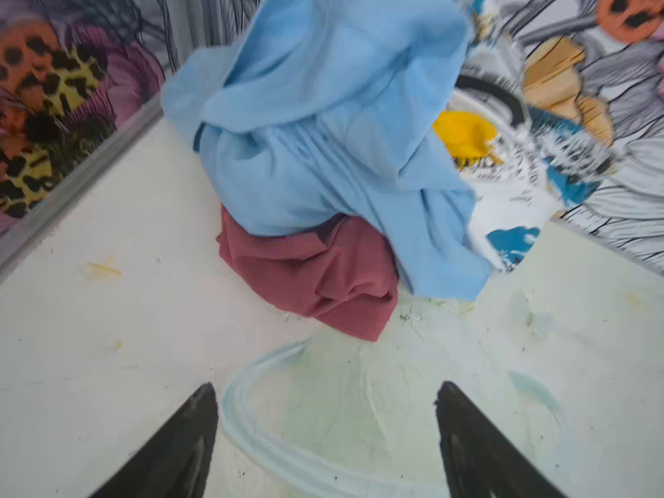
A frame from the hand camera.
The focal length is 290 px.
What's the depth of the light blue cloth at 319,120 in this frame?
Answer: About 16.8 cm
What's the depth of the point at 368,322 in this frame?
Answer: About 22.9 cm
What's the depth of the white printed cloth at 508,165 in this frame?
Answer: About 20.3 cm
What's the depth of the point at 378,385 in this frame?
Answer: About 22.7 cm
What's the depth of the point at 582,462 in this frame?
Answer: About 24.2 cm
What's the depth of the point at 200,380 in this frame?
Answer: About 20.2 cm
